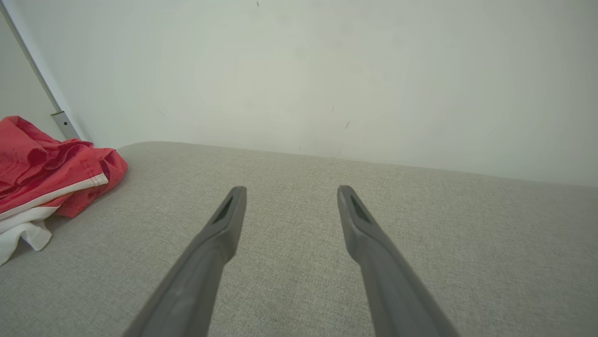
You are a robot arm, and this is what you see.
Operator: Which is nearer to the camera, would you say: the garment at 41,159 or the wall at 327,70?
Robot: Of the garment at 41,159 and the wall at 327,70, the camera is closer to the garment.
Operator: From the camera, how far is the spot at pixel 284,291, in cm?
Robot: From where the picture was taken, the spot at pixel 284,291 is about 17.6 cm away.
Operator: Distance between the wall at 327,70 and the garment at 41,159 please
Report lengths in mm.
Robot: The garment at 41,159 lies at a distance from the wall at 327,70 of about 456 mm.
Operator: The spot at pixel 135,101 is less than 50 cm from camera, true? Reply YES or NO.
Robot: NO
